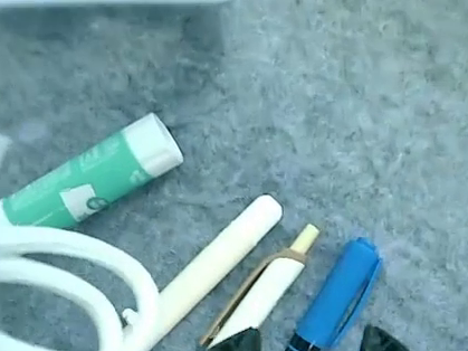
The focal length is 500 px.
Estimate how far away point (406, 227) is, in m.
0.182
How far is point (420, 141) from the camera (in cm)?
18.4
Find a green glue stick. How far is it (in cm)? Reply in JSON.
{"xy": [84, 183], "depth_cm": 16.8}
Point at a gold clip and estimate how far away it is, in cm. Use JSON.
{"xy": [245, 292], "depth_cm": 17.9}
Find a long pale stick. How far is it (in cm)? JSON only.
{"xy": [202, 273], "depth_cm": 17.5}
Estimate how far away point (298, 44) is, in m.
0.188
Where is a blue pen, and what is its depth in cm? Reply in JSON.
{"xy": [334, 295], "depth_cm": 17.2}
